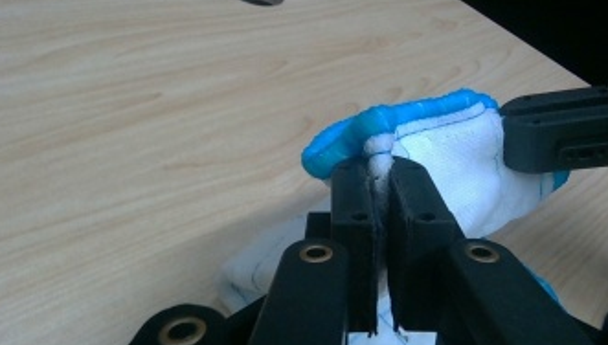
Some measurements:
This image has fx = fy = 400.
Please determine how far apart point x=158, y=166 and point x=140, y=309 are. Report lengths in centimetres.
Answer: 7.9 centimetres
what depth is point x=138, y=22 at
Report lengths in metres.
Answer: 0.307 metres
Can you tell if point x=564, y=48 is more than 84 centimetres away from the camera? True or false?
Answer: false
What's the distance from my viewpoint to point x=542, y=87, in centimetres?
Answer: 36.6 centimetres
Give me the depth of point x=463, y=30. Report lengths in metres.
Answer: 0.416 metres
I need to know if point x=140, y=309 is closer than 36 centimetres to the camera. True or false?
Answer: true
